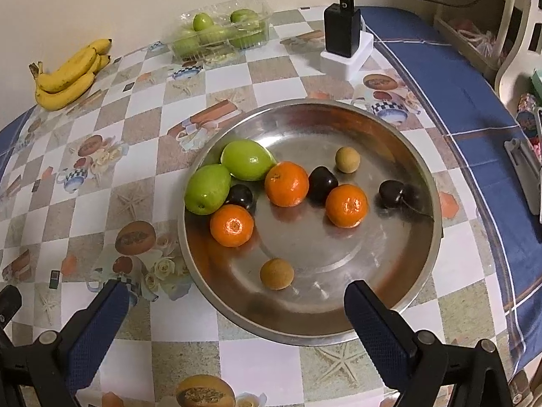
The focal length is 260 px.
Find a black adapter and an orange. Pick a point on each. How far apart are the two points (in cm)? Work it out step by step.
Black adapter: at (342, 19), depth ≈ 23.4 cm
Orange: at (286, 183), depth ≈ 21.7 cm
Difference in the image plane ≈ 22.7 cm
Depth difference = 23.4 − 21.7 = 1.7 cm
Straight-line distance = √(difference in the image plane² + depth difference²) = √(22.7² + 1.7²) = 22.8 cm
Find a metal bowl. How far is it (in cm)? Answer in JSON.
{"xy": [392, 250], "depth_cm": 20.2}
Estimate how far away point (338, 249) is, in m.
0.217
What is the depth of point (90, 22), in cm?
40.4
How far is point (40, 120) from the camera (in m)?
0.475
